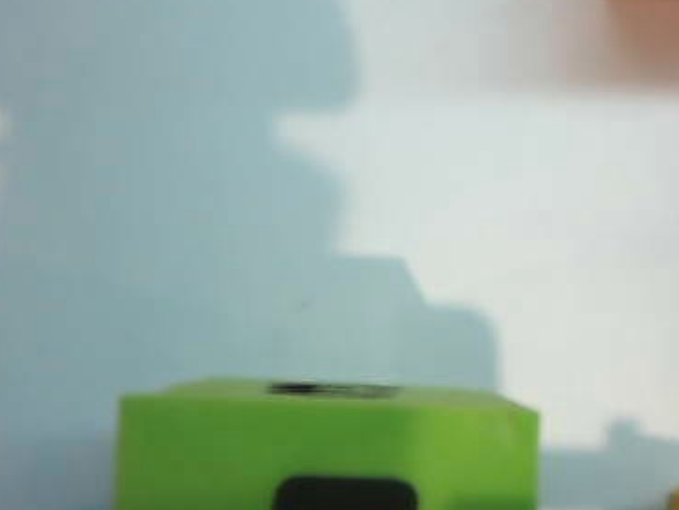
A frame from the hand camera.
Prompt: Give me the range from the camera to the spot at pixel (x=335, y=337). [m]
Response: 0.180 m

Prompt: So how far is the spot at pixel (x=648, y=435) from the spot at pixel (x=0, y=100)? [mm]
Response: 157 mm

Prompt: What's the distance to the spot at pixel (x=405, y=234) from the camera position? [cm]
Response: 17.9 cm

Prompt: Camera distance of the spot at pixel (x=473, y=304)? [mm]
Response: 178 mm

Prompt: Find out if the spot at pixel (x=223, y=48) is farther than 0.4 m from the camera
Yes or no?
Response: no

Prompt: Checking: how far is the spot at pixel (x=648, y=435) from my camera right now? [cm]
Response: 17.3 cm

